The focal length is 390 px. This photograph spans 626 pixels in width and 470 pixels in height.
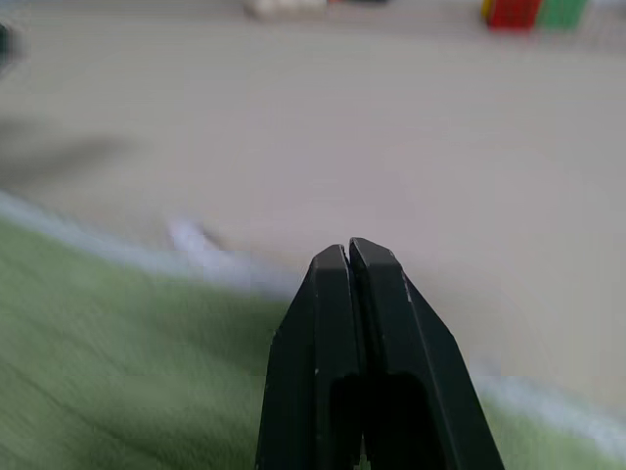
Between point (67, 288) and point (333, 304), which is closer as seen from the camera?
point (333, 304)

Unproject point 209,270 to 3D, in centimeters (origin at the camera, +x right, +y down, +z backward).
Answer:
(-3.3, 1.2, -12.9)

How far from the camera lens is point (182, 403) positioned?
9.8 centimetres

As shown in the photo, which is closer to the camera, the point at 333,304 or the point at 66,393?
the point at 333,304

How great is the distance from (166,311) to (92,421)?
0.034m

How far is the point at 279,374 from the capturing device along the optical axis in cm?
6.1

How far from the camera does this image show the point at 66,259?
14.0cm

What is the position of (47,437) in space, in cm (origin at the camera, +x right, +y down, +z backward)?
(-6.4, 5.0, -9.5)

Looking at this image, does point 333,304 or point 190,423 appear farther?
point 190,423

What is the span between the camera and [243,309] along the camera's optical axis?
4.54 inches

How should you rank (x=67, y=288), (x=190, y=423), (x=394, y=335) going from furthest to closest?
(x=67, y=288) > (x=190, y=423) > (x=394, y=335)

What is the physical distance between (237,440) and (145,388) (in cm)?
2.9

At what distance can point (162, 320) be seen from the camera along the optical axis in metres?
0.116

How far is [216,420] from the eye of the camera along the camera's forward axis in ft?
0.308

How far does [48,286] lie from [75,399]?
0.048 meters

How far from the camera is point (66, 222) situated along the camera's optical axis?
15.8 centimetres

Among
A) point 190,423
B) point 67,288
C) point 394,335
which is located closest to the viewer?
point 394,335

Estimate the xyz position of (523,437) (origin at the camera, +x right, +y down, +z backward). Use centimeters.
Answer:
(4.9, 4.6, -8.8)

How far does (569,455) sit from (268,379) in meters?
0.073

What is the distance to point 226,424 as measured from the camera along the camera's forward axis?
9.3 centimetres

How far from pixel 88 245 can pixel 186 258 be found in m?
0.042

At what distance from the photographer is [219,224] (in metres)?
0.152
